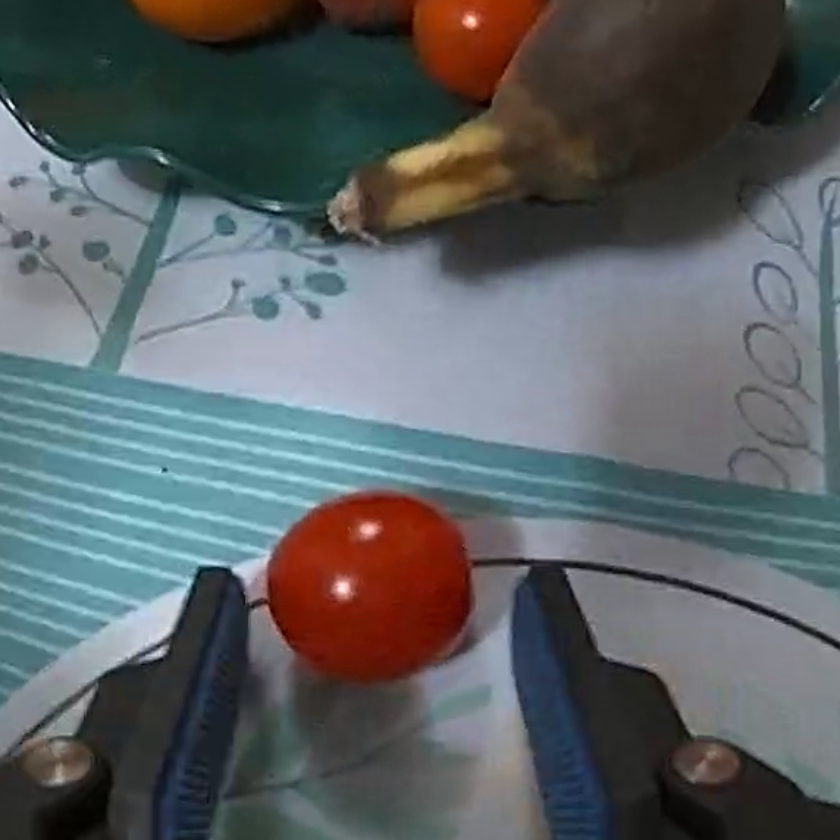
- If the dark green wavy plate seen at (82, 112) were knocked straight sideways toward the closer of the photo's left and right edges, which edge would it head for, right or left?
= left
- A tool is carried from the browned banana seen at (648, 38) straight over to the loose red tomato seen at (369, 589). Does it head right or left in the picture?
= left
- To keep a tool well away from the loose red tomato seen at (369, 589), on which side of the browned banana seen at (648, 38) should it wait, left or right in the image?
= right
